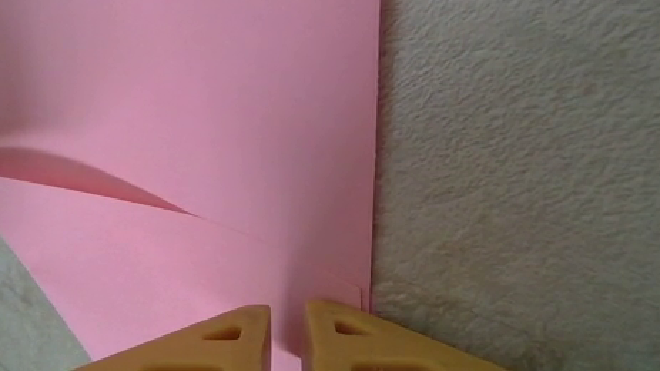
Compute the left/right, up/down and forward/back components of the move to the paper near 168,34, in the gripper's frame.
left 20 mm, then up 44 mm, then forward 20 mm
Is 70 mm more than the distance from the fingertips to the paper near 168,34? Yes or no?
yes
